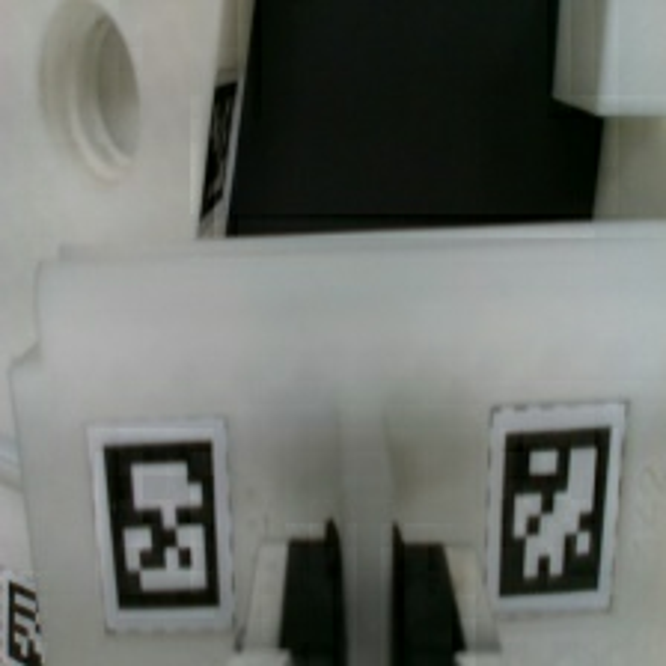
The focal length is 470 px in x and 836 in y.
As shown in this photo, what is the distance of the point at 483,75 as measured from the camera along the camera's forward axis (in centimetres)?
13.4

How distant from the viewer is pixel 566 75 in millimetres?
124

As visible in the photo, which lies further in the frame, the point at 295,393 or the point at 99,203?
the point at 99,203

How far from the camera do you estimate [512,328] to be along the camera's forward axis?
7.7 centimetres

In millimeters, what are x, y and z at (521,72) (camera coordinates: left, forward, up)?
(-52, 133, 41)

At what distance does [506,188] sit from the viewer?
14.0 cm

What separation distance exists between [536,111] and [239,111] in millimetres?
86

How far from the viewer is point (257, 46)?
0.138 metres

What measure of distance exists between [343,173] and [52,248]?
8.0 cm

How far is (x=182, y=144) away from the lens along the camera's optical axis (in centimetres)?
11.4

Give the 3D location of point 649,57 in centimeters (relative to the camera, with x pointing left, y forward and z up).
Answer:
(-6.8, 10.2, 3.3)

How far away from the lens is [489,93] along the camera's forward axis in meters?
0.135

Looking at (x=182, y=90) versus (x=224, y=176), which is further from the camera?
(x=224, y=176)

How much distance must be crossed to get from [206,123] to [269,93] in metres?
0.031

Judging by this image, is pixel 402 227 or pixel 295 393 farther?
pixel 402 227

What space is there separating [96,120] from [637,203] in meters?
0.149

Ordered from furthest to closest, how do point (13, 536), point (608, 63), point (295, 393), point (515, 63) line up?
point (13, 536)
point (515, 63)
point (608, 63)
point (295, 393)

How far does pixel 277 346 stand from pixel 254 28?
80mm

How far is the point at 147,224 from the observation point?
0.118 meters

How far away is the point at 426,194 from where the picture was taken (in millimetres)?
142

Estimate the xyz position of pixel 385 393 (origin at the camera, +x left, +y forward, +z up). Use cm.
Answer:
(-0.8, 7.9, -0.6)

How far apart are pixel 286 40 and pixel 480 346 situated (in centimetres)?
8.6

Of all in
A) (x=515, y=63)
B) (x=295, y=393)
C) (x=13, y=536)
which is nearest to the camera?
(x=295, y=393)
